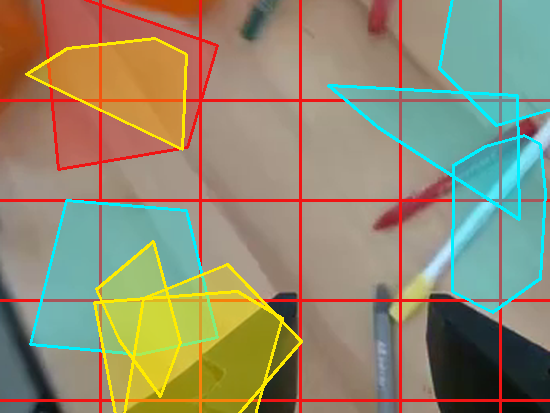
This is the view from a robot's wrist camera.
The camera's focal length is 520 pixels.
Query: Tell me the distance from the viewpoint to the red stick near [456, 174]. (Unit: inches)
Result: About 9.3 inches.
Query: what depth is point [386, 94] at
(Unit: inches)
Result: About 10.4 inches.
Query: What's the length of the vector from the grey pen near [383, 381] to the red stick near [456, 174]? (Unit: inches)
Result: About 4.2 inches.
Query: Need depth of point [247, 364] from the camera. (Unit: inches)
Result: About 2.8 inches.
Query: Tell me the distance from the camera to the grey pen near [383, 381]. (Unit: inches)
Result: About 9.7 inches.
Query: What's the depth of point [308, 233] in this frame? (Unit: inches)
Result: About 11.0 inches.
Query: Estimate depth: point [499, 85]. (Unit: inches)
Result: About 9.2 inches.
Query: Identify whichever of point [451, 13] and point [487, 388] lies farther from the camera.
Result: Point [451, 13].
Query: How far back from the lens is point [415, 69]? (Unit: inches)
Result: About 10.1 inches.
